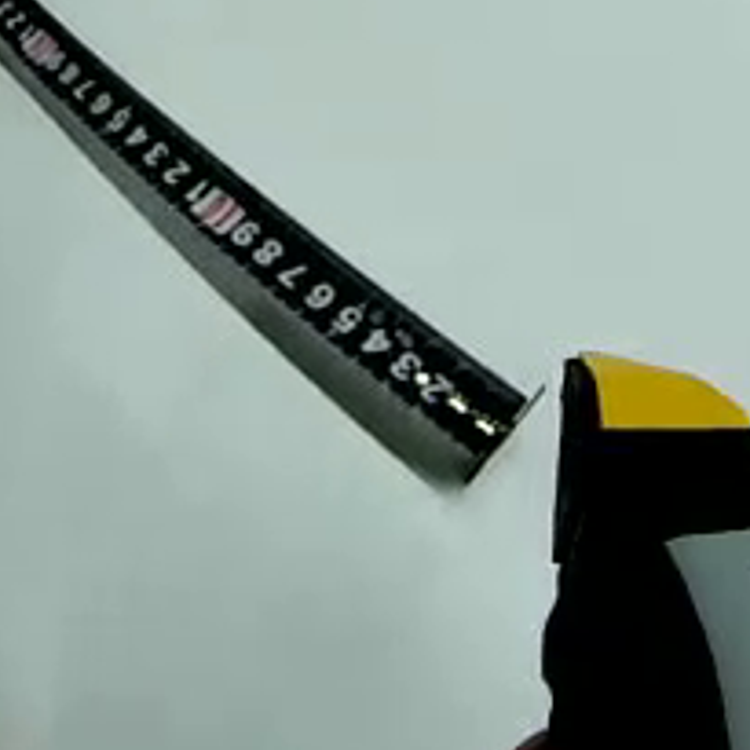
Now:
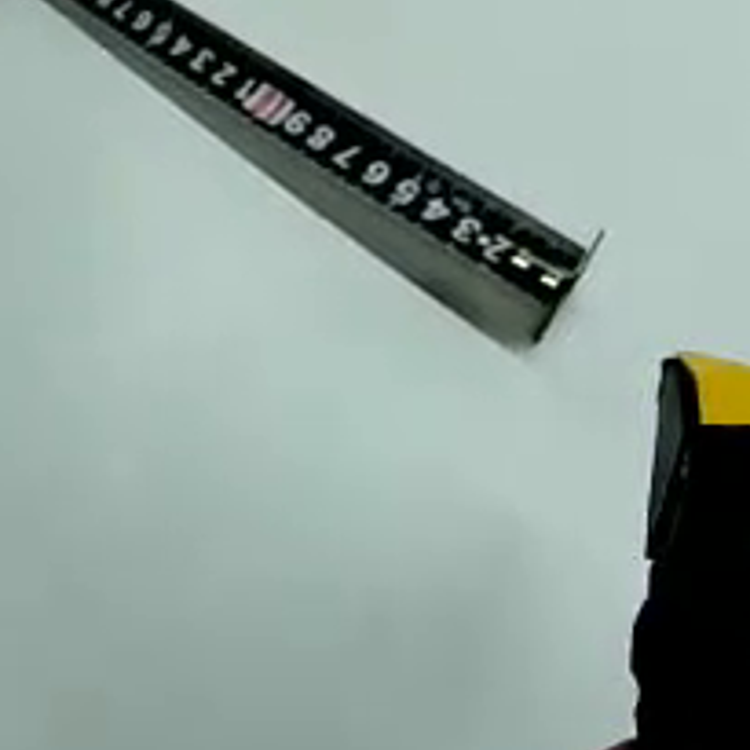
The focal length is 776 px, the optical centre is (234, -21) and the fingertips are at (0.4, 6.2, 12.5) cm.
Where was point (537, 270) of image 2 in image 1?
[473, 416]
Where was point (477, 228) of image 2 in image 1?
[417, 365]
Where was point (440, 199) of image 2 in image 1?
[383, 330]
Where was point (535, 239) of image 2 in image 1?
[475, 382]
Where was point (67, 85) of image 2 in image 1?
[24, 154]
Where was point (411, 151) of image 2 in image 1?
[358, 277]
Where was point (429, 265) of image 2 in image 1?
[363, 398]
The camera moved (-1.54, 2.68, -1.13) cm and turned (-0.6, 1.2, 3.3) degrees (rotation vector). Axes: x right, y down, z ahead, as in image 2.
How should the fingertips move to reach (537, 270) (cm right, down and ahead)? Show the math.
In image 1: (473, 416)
Lens distortion: too large to triangulate
Depth ≈ 16.9 cm
Right of the camera ≈ 7.4 cm
Down from the camera ≈ 7.1 cm
From the fingertips = (right, down, depth) - fingertips = (7.4, 7.1, 16.9) - (0.4, 6.2, 12.5) = (7.0, 0.9, 4.4) cm
Between the fingers? no
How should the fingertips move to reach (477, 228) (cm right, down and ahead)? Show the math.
In image 1: (417, 365)
Lens distortion: too large to triangulate
Depth ≈ 18.1 cm
Right of the camera ≈ 6.1 cm
Down from the camera ≈ 6.3 cm
From the fingertips = (right, down, depth) - fingertips = (6.1, 6.3, 18.1) - (0.4, 6.2, 12.5) = (5.7, 0.1, 5.6) cm
Between the fingers? no
